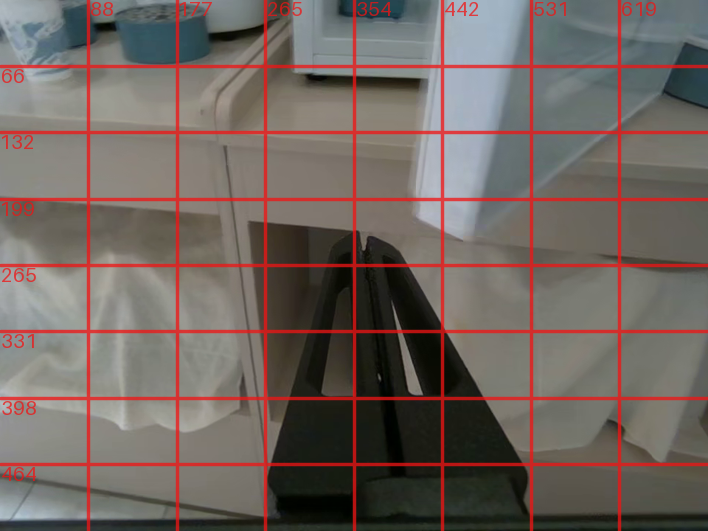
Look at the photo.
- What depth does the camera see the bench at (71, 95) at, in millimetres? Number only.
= 522
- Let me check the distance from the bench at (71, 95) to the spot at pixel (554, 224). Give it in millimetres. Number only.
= 536
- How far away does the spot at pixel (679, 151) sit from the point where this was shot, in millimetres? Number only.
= 463
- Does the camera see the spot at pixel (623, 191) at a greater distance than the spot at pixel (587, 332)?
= No.
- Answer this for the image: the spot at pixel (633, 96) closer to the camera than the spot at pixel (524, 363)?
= Yes.
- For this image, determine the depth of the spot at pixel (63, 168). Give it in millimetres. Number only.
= 512
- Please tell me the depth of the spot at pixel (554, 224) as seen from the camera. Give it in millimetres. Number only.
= 494
